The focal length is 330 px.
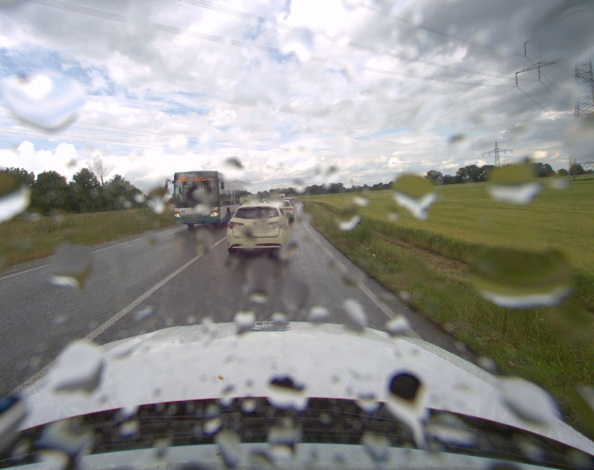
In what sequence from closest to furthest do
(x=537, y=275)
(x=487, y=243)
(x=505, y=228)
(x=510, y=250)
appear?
(x=537, y=275)
(x=510, y=250)
(x=487, y=243)
(x=505, y=228)

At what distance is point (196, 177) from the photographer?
17.3m

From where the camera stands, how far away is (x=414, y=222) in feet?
64.5

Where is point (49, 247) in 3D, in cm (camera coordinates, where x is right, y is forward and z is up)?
(-910, 1111, -47)

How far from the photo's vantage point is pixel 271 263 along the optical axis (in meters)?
7.90

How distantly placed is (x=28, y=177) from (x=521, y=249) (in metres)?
90.0

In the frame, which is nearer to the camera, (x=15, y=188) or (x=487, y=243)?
(x=487, y=243)

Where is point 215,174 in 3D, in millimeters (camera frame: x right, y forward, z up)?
(-4589, 17372, 3245)

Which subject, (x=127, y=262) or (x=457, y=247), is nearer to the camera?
(x=127, y=262)

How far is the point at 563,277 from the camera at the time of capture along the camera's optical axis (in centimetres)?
790

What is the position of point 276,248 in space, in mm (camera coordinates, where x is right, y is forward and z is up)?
(-618, 8713, -333)

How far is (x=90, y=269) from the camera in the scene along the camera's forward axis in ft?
23.5

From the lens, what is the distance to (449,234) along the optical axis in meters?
14.6

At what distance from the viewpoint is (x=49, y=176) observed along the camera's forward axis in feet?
236

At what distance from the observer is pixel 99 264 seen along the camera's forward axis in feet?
26.0

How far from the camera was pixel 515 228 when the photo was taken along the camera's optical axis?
1623 cm

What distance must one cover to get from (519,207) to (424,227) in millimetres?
16100

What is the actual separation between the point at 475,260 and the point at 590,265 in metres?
3.06

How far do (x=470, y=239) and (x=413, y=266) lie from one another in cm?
688

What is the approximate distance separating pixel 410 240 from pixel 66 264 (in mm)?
13926

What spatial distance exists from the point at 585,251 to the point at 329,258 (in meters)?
7.55

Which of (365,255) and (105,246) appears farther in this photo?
(105,246)

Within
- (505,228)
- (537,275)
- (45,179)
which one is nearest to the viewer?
(537,275)
